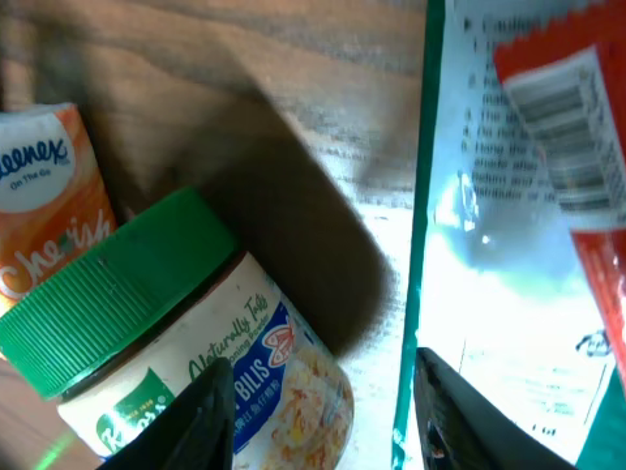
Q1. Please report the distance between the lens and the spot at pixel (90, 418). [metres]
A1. Roughly 0.103 metres.

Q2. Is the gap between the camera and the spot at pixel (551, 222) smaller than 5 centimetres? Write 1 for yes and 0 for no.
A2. 0

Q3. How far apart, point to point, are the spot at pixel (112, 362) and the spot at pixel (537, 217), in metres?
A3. Roughly 0.104 metres.

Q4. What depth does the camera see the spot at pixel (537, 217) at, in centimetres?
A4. Roughly 9.3 centimetres.

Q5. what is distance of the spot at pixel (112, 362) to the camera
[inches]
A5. Roughly 4.0 inches.

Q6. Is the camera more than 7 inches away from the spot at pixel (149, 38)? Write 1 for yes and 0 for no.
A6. 0

